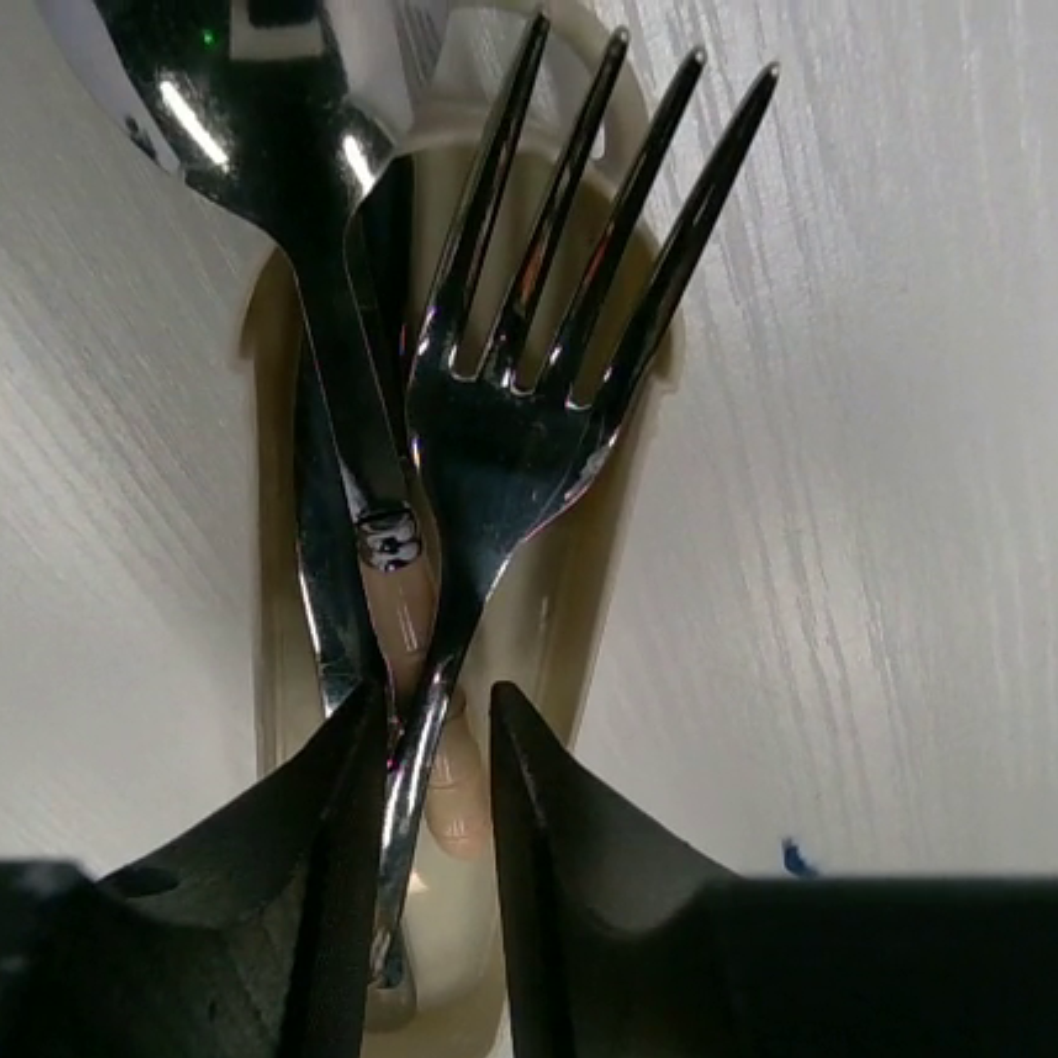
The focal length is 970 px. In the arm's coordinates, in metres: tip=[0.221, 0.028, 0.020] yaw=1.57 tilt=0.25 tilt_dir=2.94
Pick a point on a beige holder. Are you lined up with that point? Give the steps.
Beige holder: pixel (536, 642)
Where the gripper would land: (431, 707)
Gap right in the image ≈ 0.017 m
Gap up in the image ≈ 0.004 m
Image right, in the arm's axes = (cos(yaw), sin(yaw)) = (cos(1.57), sin(1.57)) = (0.001, 1.000)
Image up, in the arm's axes = (-sin(yaw), cos(yaw)) = (-1.000, 0.001)
Move = gap right × image right + gap up × image up = 0.017 × (0.001, 1.000) + 0.004 × (-1.000, 0.001) = (-0.004, 0.017) m
Target = tip + move = (0.221, 0.028) + (-0.004, 0.017) = (0.217, 0.045) m
Length of the move = √((-0.004)² + 0.017²) = 0.017 m
Lined up (within 0.02 m)? 0.017 < 0.02, so yes
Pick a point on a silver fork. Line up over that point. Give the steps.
Silver fork: pixel (509, 455)
Where the gripper would land: (431, 707)
Gap right in the image ≈ 0.010 m
Gap up in the image ≈ 0.045 m
Image right, in the arm's axes = (cos(yaw), sin(yaw)) = (cos(1.57), sin(1.57)) = (0.001, 1.000)
Image up, in the arm's axes = (-sin(yaw), cos(yaw)) = (-1.000, 0.001)
Move = gap right × image right + gap up × image up = 0.010 × (0.001, 1.000) + 0.045 × (-1.000, 0.001) = (-0.045, 0.010) m
Target = tip + move = (0.221, 0.028) + (-0.045, 0.010) = (0.176, 0.038) m
Length of the move = √((-0.045)² + 0.010²) = 0.046 m
Lined up before the move (within 0.02 m)? 0.046 ≥ 0.02, so no
